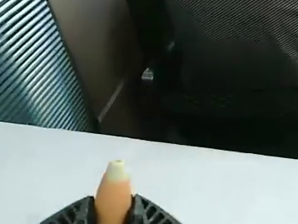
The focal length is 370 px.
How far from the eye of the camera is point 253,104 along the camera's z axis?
0.77 metres

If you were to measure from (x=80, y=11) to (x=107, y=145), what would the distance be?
0.76 metres

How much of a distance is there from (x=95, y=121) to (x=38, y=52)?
32.3cm

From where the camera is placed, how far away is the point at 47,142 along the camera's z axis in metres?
0.56

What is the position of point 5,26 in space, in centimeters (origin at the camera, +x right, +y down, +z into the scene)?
(-37.4, -22.2, 98.5)

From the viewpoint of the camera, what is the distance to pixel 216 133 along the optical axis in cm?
79.5

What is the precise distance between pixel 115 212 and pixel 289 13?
2.098 feet

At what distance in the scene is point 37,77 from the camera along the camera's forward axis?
110.6cm

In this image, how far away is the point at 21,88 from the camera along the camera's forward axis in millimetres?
1048

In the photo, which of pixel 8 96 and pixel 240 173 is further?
pixel 8 96

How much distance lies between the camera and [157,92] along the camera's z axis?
2.701 ft

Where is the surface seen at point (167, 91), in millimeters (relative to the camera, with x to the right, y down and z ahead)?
(38, -43, 818)

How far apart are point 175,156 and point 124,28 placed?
3.356 feet

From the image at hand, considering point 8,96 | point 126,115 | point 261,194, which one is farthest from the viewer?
point 126,115

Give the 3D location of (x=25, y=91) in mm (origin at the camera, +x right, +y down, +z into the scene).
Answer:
(-352, -59, 1062)

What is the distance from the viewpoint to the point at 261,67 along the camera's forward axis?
76.6cm

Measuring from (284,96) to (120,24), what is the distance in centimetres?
81.1

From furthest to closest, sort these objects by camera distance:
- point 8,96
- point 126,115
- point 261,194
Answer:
point 126,115
point 8,96
point 261,194

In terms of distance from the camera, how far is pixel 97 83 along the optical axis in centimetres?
129.0

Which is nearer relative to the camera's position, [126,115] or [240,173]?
[240,173]

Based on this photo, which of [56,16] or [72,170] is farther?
[56,16]

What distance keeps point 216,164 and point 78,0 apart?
86.3 centimetres

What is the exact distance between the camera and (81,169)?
0.50 m
